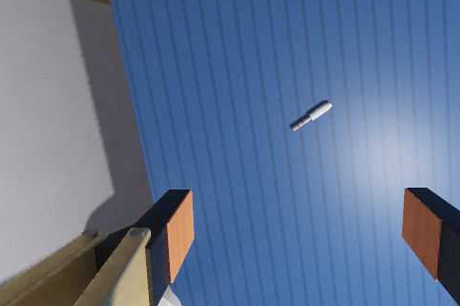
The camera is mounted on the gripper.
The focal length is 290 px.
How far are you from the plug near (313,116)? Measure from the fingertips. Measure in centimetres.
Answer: 26.4cm.
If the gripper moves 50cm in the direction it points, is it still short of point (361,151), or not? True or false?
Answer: False.
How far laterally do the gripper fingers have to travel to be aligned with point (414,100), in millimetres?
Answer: 178mm right.
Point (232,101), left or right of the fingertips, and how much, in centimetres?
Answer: 6.9cm left.
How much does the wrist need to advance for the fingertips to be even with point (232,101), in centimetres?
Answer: 27.4cm.
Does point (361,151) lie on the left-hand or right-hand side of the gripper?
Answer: Right.
